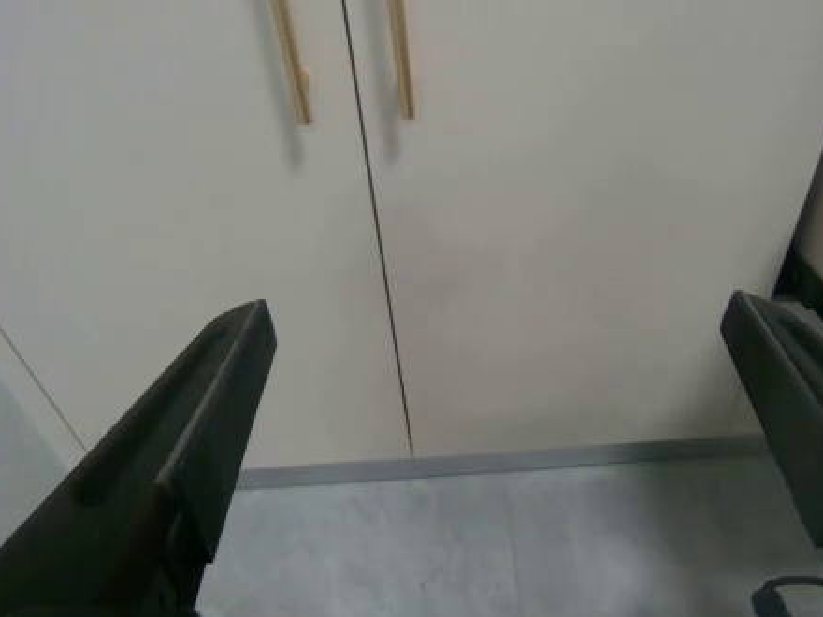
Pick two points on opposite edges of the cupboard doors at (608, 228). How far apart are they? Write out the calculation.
True size ≈ 38.8 cm
Edges: (382, 228), (792, 228)
Apparent size = 792 - 382 = 410 px
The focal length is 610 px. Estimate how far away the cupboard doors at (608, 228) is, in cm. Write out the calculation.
Distance from the camera = focal length * true size / apparent size = 610 * 38.8 / 410 = 57.7 cm
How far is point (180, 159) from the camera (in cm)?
49.3
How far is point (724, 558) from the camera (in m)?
0.762
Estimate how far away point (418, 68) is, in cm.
46.0
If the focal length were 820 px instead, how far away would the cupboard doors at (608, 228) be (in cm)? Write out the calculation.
Distance from the camera = focal length * true size / apparent size = 820 * 38.8 / 410 = 77.6 cm
